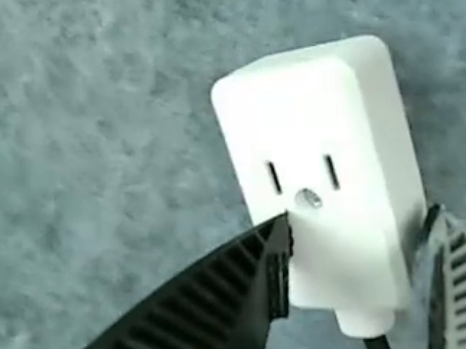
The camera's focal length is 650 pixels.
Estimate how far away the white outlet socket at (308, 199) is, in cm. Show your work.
Real size ≈ 3.4 cm
Edges: (249, 215), (418, 170)
Apparent size = √((418 - 249)² + (215 - 170)²) = 175 px
Depth = focal length × real size / apparent size = 650 × 3.4 / 175 = 12.6 cm
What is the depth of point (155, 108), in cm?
13.4
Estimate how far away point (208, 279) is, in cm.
10.7
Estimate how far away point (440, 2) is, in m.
0.120
